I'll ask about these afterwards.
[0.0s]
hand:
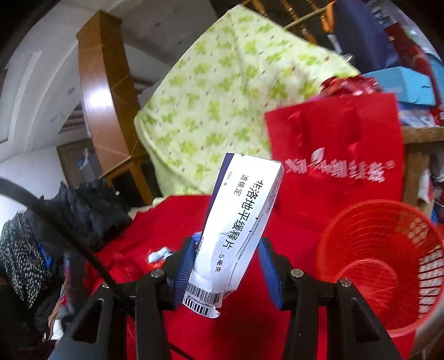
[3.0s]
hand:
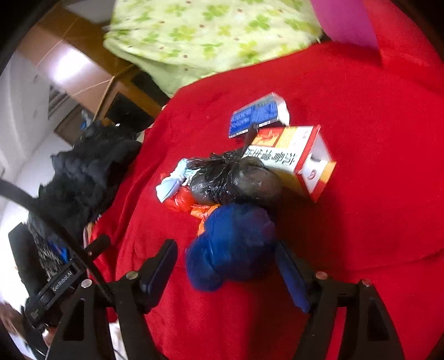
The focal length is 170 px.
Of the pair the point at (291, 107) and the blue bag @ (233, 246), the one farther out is the point at (291, 107).
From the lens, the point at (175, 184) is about 9.4 inches away.
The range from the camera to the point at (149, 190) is 18.3 inches.
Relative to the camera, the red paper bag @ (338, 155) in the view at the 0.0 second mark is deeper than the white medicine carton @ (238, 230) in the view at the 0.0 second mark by 7.7 inches.
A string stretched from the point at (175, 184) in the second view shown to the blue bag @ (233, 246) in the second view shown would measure 6.3 inches.
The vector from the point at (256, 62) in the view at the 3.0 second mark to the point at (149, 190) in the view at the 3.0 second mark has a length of 24.4 inches.
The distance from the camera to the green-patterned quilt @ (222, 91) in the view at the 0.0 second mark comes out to 39.6 inches.
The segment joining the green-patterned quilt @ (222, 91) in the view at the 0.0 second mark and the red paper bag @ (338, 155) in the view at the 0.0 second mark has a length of 38.4 inches.
